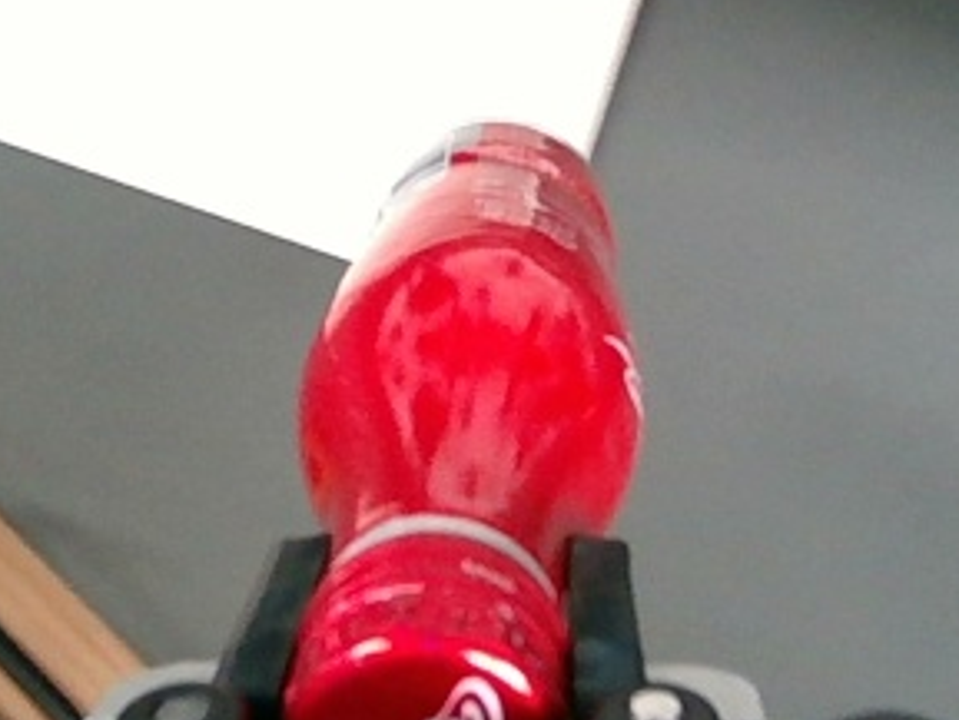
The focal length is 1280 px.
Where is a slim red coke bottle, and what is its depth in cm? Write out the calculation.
Pixel: (472, 413)
Opposite edges: (313, 492), (614, 506)
Size in pixels = √((614 - 313)² + (506 - 492)²) = 301 px
Real size ≈ 3.8 cm
Distance = focal length × real size / size in pixels = 1280 × 3.8 / 301 = 16.2 cm
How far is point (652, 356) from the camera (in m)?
0.624
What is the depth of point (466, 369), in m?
0.158
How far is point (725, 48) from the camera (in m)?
0.617
